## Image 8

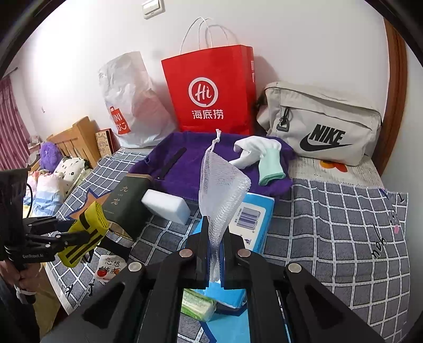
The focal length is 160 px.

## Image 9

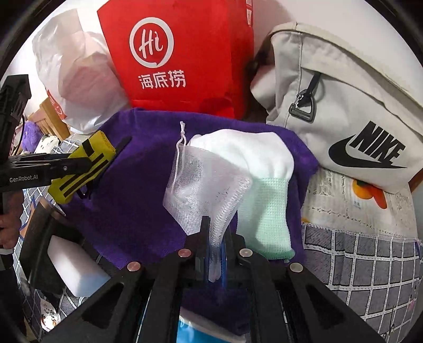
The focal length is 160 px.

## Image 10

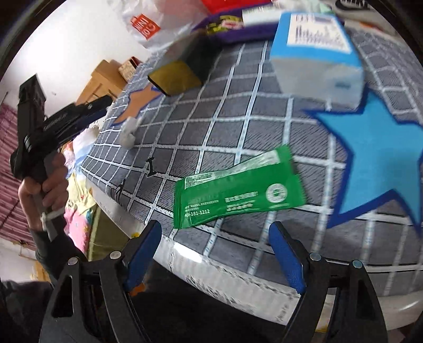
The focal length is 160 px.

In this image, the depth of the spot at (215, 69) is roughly 22 centimetres.
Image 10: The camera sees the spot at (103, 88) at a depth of 79 centimetres.
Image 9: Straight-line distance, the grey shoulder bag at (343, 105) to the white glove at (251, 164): 14 centimetres.
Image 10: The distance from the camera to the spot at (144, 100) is 30 centimetres.
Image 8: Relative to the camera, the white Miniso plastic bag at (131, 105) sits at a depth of 39 centimetres.
